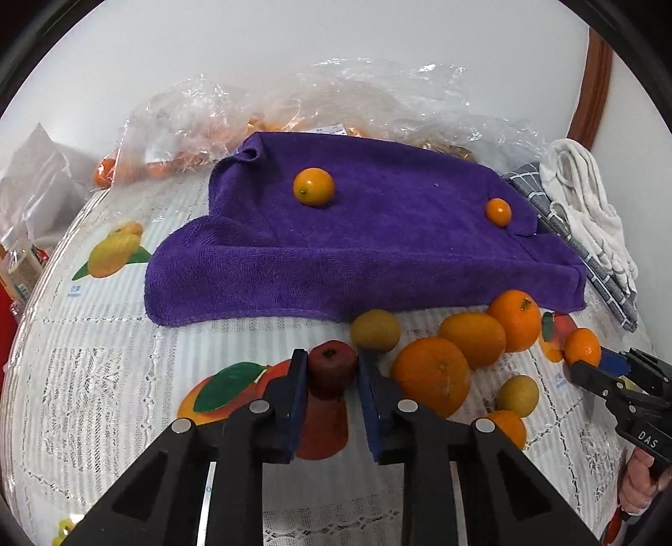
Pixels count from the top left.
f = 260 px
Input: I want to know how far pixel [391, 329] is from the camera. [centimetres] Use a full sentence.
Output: Pixel [391, 329] has a depth from the camera of 12.5 centimetres.
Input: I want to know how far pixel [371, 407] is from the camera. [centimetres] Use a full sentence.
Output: Pixel [371, 407] has a depth from the camera of 8.2 centimetres.
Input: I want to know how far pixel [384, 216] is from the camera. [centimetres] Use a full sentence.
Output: Pixel [384, 216] has a depth from the camera of 21.1 centimetres.
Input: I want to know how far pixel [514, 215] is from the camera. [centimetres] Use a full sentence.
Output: Pixel [514, 215] has a depth from the camera of 24.8 centimetres.
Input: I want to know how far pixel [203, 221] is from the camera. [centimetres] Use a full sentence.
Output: Pixel [203, 221] has a depth from the camera of 12.5 centimetres.
